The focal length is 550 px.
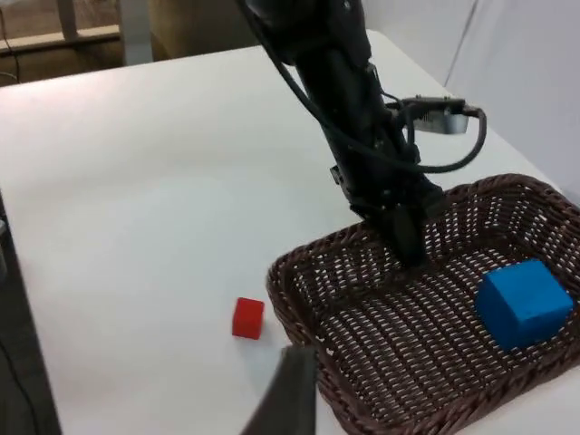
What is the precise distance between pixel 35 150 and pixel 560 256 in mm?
662

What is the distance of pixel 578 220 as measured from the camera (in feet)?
1.993

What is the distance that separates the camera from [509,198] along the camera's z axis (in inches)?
25.80

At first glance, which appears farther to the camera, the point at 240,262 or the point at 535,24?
the point at 535,24

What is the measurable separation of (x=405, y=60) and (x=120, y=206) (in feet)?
1.948

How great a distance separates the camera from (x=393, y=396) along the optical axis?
21.13 inches

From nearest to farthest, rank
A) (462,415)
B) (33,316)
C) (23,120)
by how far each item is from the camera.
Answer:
(462,415) → (33,316) → (23,120)

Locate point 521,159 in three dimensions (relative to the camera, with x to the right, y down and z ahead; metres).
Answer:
(0.354, -0.111, 0.846)

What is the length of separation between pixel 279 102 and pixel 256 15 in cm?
46.8

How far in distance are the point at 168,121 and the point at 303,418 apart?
0.770 meters

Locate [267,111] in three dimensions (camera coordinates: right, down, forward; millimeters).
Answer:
(-33, -187, 854)

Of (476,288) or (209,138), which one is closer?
(476,288)

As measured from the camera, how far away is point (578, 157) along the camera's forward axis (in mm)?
769

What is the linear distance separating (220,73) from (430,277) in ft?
1.621

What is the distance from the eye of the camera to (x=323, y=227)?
70.5cm

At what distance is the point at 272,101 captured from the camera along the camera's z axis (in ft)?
2.864

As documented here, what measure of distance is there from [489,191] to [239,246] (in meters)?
0.297

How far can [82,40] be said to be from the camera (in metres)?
2.149

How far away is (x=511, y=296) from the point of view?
1.825 feet

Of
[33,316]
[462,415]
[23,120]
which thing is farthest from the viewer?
[23,120]

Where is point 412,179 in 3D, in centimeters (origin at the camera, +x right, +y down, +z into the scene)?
(11.1, -4.7, 49.7)

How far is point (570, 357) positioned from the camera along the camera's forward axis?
49.8 cm

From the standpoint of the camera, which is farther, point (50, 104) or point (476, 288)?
point (50, 104)
